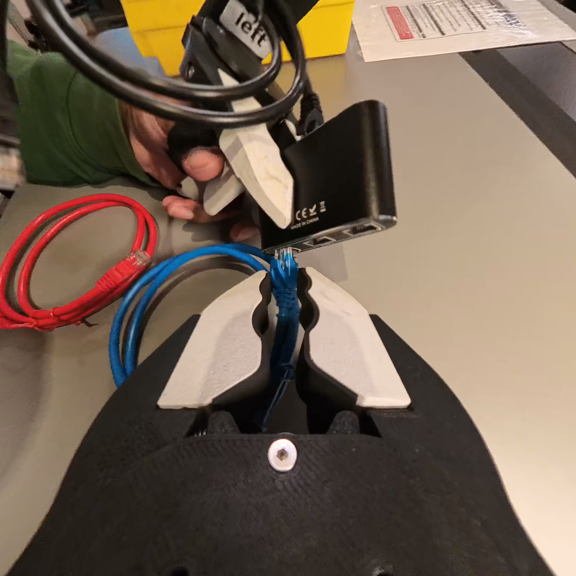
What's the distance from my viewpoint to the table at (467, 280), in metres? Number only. 0.186
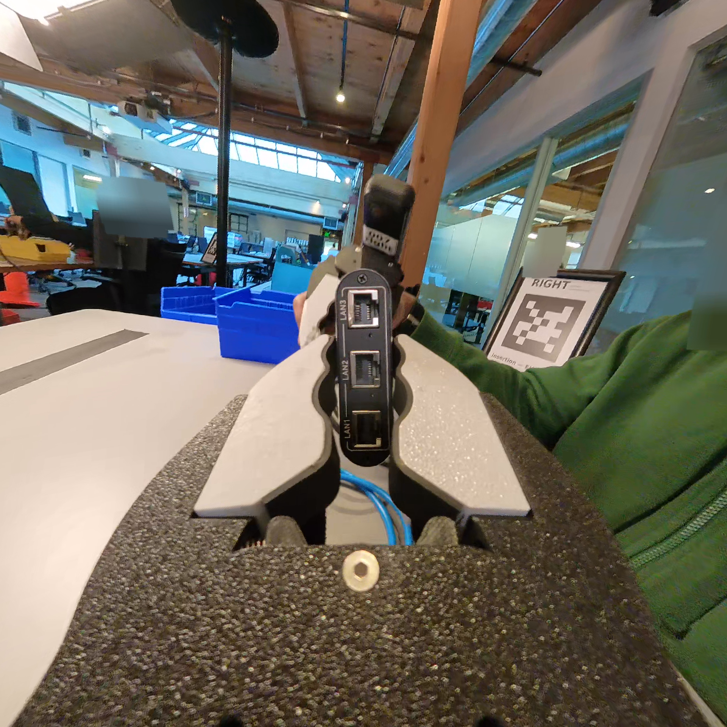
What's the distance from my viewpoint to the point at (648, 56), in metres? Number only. 1.836
